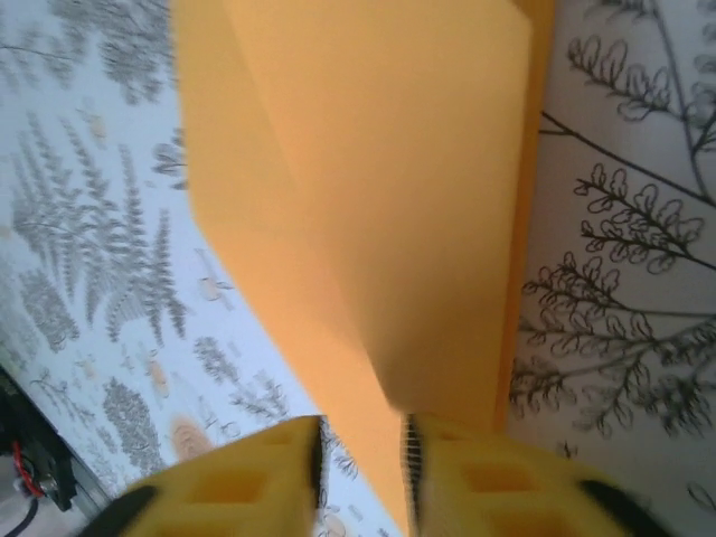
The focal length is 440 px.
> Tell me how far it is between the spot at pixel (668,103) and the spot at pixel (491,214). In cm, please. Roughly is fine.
3 centimetres.
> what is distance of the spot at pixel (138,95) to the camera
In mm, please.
135 millimetres.
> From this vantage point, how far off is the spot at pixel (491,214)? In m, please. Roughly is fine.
0.08 metres.
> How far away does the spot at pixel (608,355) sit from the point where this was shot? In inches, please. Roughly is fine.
3 inches.
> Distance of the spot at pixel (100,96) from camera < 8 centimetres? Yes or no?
No.
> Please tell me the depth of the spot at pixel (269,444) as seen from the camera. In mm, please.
76 millimetres.
